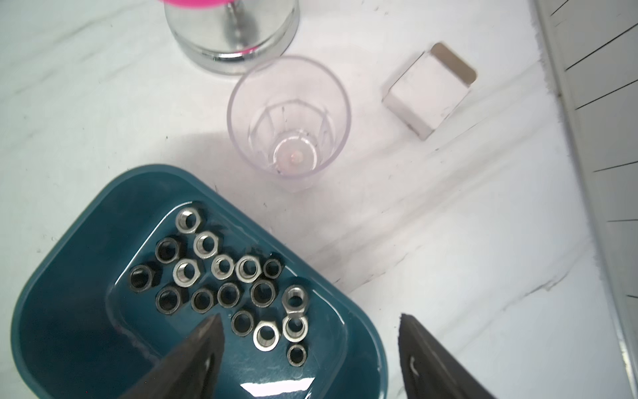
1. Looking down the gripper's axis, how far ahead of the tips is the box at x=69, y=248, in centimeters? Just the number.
7.0
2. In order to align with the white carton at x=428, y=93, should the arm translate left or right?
right
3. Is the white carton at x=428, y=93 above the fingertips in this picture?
yes
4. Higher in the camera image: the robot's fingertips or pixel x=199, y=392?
the robot's fingertips
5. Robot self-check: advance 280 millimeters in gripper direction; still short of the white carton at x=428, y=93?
no
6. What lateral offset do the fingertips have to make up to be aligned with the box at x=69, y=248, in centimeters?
left by 18.5
